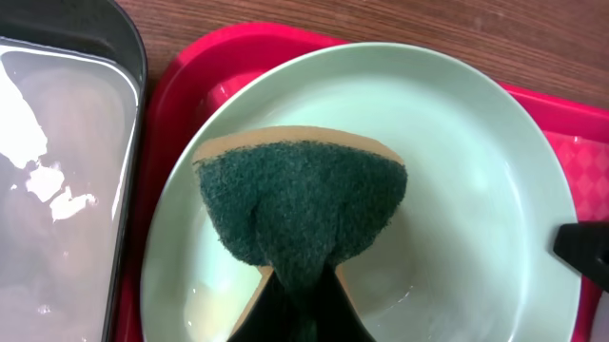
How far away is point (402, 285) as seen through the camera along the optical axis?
149 mm

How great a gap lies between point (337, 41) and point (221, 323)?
13.1cm

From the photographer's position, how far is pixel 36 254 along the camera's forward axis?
112 millimetres

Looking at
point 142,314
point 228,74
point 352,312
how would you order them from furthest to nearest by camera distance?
point 228,74 → point 142,314 → point 352,312

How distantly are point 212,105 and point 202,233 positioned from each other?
0.179ft

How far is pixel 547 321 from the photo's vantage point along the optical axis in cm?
15.0

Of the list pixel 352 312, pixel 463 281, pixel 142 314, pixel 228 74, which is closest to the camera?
pixel 352 312

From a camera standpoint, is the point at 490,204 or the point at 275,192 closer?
the point at 275,192

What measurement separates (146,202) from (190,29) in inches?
3.07

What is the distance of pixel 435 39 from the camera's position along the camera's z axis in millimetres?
174

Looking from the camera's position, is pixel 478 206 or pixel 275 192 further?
pixel 478 206

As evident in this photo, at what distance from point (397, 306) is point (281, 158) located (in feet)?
0.373

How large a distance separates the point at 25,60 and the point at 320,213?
127 mm

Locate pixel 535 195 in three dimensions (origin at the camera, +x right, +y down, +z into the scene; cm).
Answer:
(10.8, 1.1, 14.3)

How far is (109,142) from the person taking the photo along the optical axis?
0.121 metres

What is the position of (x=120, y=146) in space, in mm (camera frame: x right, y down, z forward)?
(-73, -10, 122)

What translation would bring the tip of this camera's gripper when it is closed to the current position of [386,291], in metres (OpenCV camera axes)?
(0.039, 0.022, 0.049)

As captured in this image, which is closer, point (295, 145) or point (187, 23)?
point (295, 145)

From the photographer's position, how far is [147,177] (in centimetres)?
11.2

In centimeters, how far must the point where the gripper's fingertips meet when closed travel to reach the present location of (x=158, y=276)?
5.8

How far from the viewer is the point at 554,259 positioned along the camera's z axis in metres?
0.148

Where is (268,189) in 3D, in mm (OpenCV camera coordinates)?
(-8, 4, 72)

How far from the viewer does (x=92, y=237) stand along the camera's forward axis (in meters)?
0.117

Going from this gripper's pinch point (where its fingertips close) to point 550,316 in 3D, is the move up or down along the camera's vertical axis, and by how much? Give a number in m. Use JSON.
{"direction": "down", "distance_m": 0.037}

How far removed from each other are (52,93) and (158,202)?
2.35 inches

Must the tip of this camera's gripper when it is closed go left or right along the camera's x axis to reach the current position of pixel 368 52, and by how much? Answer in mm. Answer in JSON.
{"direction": "right", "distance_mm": 27}

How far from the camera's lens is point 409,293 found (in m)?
0.151
